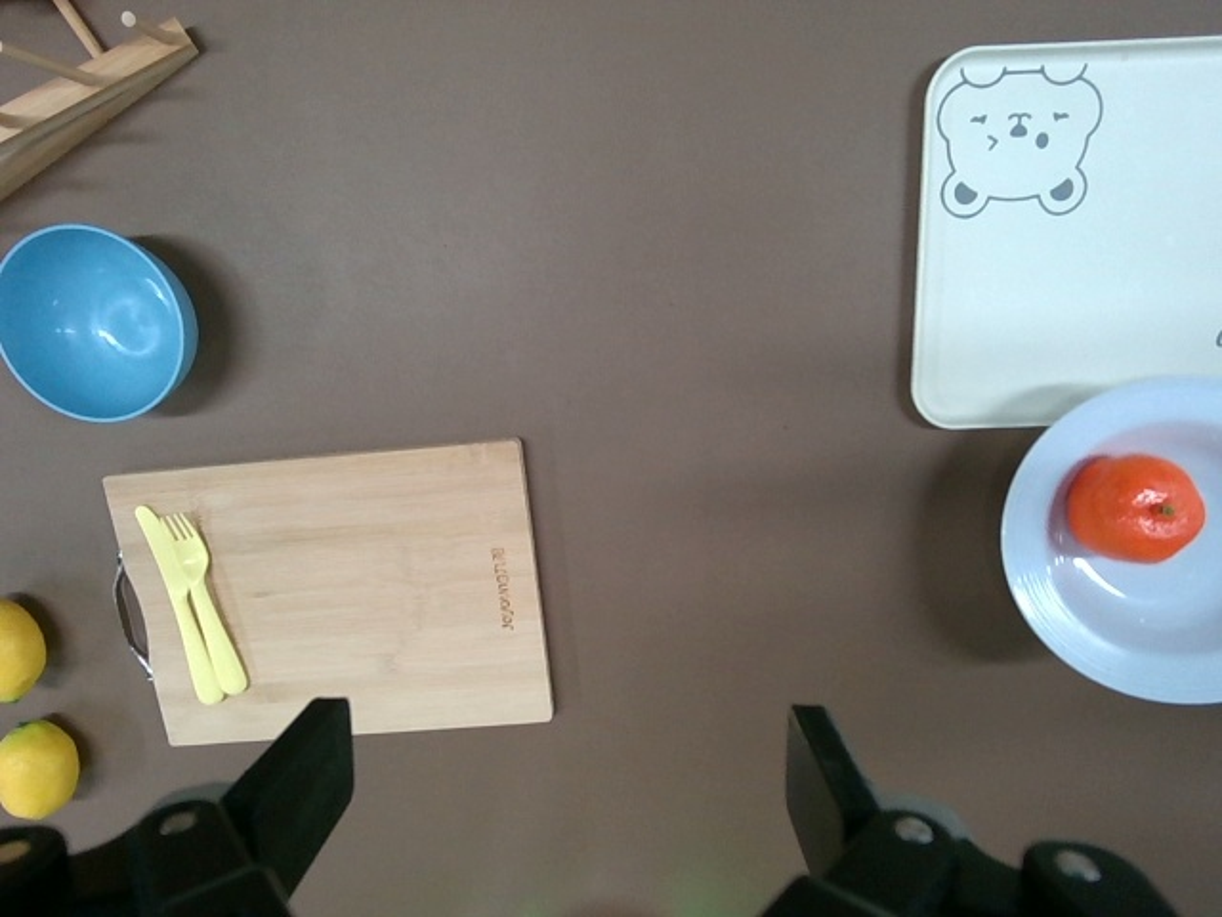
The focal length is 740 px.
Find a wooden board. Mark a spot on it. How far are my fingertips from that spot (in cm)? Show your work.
Where the fingertips would meet: at (570, 746), depth ≈ 16.4 cm
Wooden board: at (346, 587), depth ≈ 58.8 cm
Forward = object depth − fingertip depth = 58.8 − 16.4 = 42.4 cm
Right of the fingertips ≈ -20.5 cm
Down from the fingertips ≈ 3.4 cm
Distance = √(forward² + right² + down²) = √(42.4² + (-20.5)² + 3.4²) = 47.2 cm
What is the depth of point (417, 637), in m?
0.597
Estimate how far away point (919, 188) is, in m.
0.532
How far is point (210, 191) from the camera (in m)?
0.537
